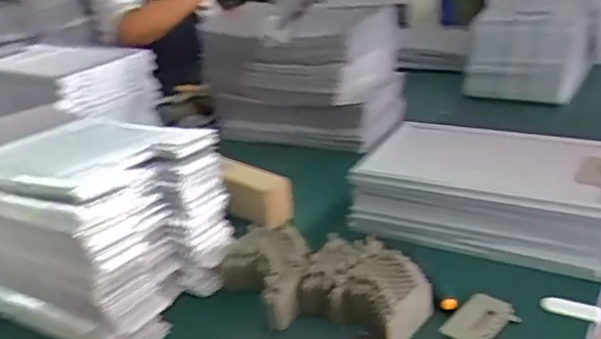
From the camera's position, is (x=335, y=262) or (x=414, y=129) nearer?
(x=335, y=262)

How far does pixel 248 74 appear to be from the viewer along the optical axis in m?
1.19

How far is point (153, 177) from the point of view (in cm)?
70.3

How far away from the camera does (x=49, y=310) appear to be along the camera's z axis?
2.275ft

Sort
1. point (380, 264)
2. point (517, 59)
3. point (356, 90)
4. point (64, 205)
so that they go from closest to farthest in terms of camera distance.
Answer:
point (64, 205) < point (380, 264) < point (356, 90) < point (517, 59)

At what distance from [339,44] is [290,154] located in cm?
23.6

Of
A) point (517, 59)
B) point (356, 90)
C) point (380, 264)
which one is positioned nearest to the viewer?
point (380, 264)

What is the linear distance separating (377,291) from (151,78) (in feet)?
2.46

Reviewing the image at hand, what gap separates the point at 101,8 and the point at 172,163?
1480mm

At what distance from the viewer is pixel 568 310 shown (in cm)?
65.9

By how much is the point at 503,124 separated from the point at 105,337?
0.99 meters

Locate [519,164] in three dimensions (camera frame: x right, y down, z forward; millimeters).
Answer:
(320, -8, 880)

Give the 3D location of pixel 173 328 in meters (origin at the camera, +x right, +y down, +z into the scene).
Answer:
(-0.147, 0.184, 0.709)

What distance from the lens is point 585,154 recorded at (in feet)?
2.79

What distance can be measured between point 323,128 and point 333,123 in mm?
22

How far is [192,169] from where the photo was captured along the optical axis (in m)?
0.72

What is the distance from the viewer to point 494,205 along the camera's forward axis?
734 millimetres

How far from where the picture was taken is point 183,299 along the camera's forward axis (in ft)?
2.48

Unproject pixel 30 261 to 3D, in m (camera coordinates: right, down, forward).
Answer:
(-0.294, 0.101, 0.674)

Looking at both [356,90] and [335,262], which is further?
[356,90]

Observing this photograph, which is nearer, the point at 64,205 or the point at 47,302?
the point at 64,205

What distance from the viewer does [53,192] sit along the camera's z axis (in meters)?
0.61

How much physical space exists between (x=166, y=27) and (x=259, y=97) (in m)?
0.98
